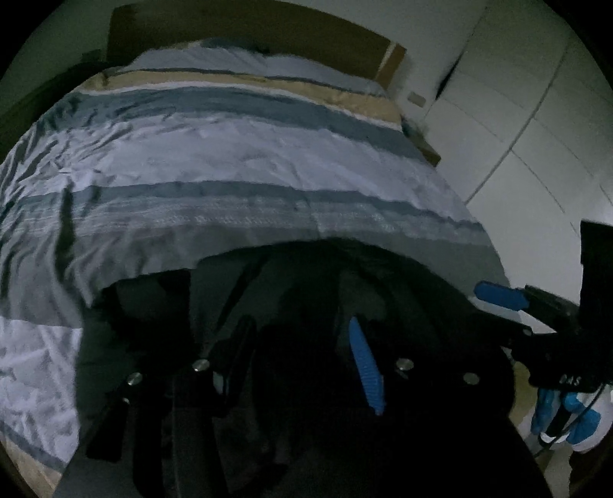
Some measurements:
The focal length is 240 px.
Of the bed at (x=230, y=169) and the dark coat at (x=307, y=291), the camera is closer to the dark coat.
